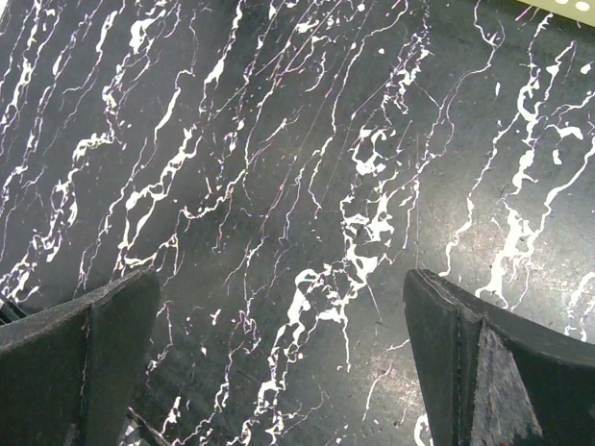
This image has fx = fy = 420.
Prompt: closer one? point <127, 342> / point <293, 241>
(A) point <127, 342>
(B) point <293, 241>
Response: (A) point <127, 342>

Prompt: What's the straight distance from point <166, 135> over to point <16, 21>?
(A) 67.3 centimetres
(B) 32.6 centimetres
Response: (B) 32.6 centimetres

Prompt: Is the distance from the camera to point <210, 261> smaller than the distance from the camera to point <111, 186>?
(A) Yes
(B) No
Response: (A) Yes

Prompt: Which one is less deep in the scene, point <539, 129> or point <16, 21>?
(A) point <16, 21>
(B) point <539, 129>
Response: (B) point <539, 129>

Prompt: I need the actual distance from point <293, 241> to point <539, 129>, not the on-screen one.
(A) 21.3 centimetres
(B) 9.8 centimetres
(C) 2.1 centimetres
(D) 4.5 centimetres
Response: (A) 21.3 centimetres

